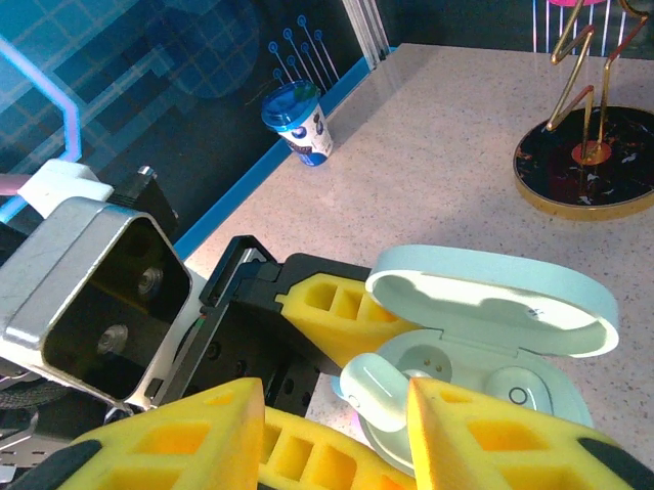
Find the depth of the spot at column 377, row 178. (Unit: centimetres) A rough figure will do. 58 centimetres
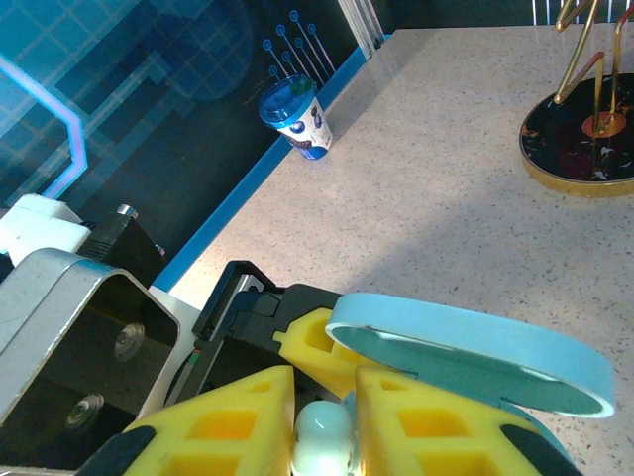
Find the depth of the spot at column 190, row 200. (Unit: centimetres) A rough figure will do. 69 centimetres
